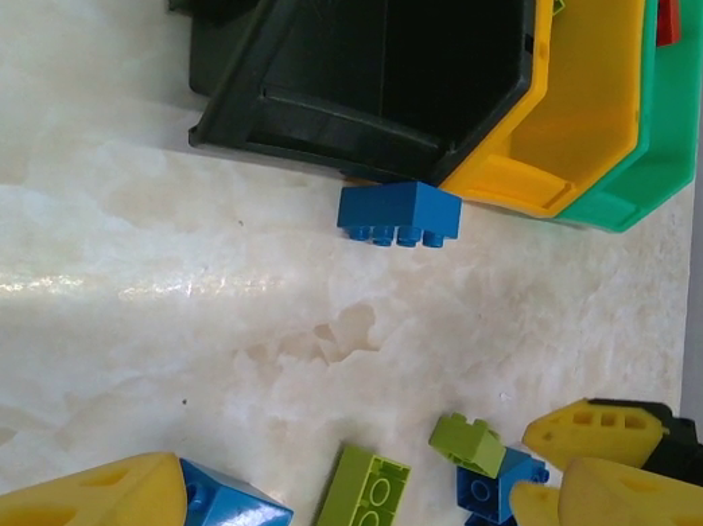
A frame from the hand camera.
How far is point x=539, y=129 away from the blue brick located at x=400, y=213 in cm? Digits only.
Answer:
16.0
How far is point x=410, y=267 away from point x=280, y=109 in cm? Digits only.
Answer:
13.6
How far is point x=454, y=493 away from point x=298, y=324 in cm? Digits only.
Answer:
17.3
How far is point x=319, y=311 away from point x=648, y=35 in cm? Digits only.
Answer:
24.5
